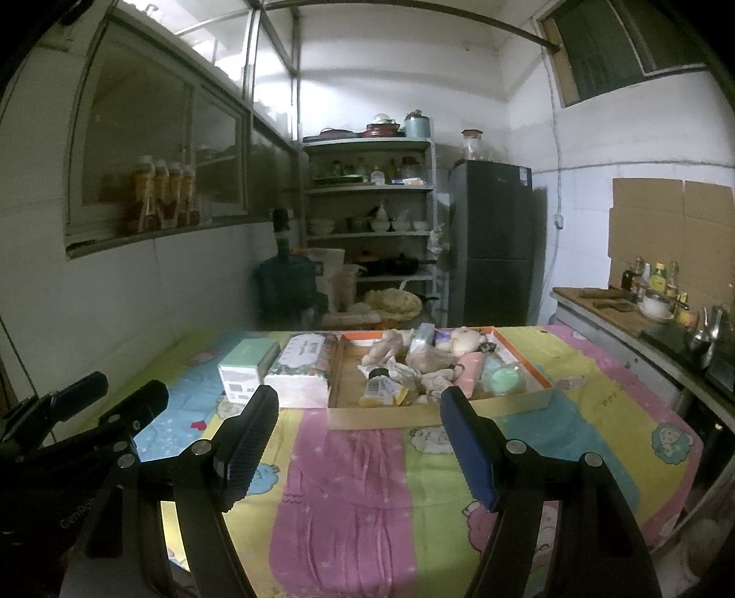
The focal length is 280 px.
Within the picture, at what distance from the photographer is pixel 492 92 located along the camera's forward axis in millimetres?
1900

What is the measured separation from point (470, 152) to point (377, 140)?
78.8cm

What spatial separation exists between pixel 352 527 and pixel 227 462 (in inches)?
7.57

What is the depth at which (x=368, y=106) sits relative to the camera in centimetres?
201.8

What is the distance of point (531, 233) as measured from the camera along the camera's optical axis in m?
1.849

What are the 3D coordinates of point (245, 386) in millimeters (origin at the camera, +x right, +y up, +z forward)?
(-160, -99, 358)

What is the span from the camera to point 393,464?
0.874ft

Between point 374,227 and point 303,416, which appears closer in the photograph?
point 303,416

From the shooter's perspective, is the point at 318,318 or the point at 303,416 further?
the point at 318,318

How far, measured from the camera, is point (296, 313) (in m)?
1.175

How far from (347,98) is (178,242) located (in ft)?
7.402

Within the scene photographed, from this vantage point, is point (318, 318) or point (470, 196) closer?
point (318, 318)

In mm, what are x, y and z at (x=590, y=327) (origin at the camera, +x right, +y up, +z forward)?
(938, -53, 885)

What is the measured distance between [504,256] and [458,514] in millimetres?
2079

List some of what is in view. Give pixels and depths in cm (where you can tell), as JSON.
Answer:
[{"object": "carton", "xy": [248, 370], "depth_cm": 35.0}, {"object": "tray", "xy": [414, 414], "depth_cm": 31.7}, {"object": "water jug", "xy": [287, 288]}, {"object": "shelf rack", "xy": [370, 207], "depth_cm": 223.8}, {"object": "dark refrigerator", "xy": [494, 244], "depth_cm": 188.1}, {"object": "counter", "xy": [611, 313]}]

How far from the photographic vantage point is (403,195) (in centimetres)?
221.0

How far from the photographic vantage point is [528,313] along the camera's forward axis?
2.169 meters

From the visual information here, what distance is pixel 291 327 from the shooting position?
46.94 inches
